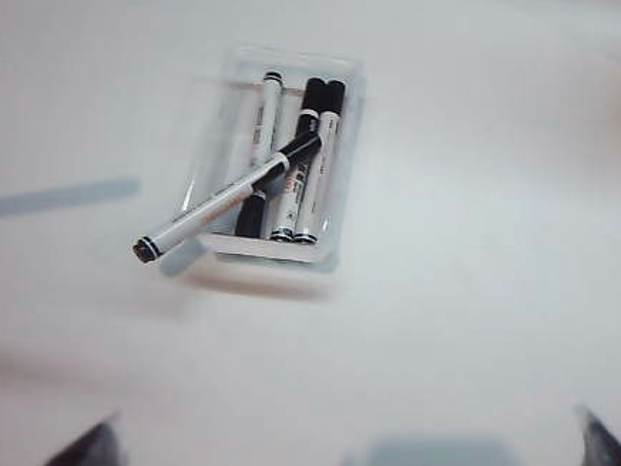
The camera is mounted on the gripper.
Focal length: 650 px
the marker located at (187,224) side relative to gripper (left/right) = left
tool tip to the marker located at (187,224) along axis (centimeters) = 26.4
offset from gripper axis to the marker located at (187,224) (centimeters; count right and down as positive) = -13.3, 14.8
